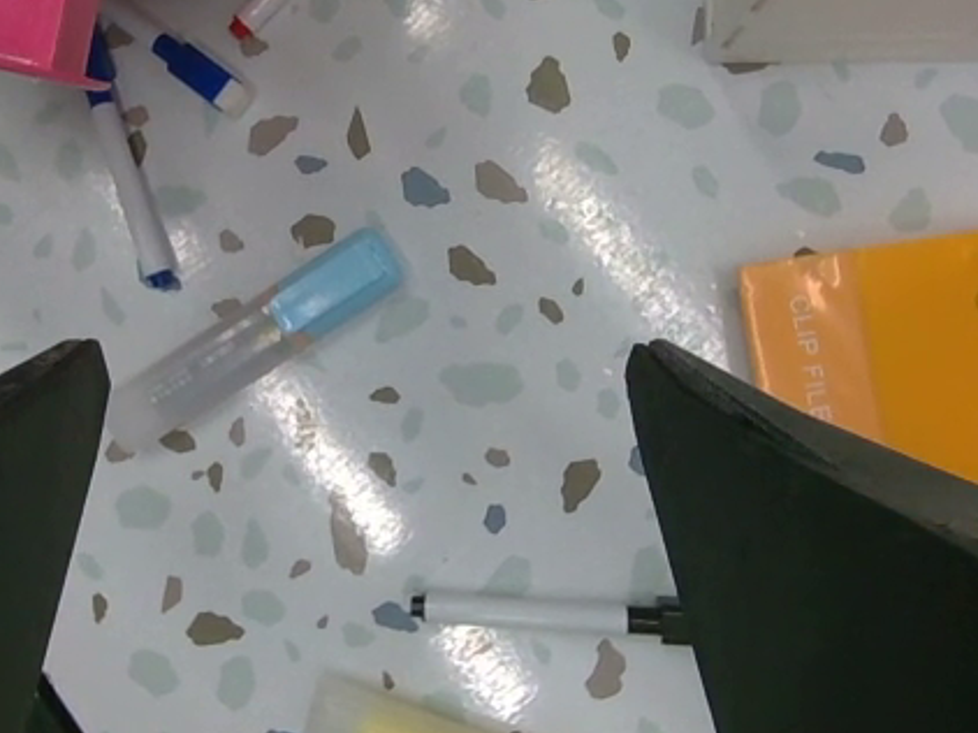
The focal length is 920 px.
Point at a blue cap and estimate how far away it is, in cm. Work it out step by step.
Pixel: (360, 272)
Opposite edges: (278, 325), (392, 249)
Apparent size = √((392 − 278)² + (325 − 249)²) = 137 px
Physical size ≈ 4.6 cm
Distance = focal length × physical size / apparent size = 920 × 4.6 / 137 = 30.9 cm
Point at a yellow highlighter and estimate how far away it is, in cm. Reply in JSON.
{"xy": [360, 724], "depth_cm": 31.3}
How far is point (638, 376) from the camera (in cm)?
14.9
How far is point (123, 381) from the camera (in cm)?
33.6
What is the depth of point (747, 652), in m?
0.104
